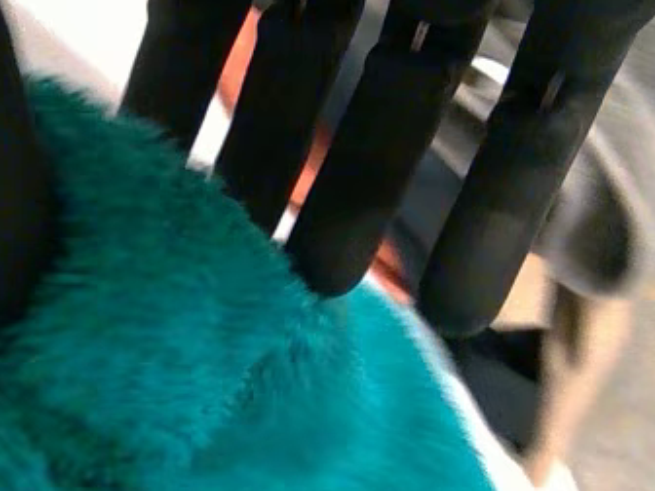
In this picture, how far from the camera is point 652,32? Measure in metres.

Approximately 0.512 m.

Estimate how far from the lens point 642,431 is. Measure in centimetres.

Looks like 69.9 cm.

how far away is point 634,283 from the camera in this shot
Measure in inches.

I'd say 18.7 in.

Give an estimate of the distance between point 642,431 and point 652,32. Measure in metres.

My estimate is 0.355 m.

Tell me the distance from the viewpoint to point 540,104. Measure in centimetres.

Looks like 12.7 cm.

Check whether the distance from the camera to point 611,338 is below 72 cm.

Yes.

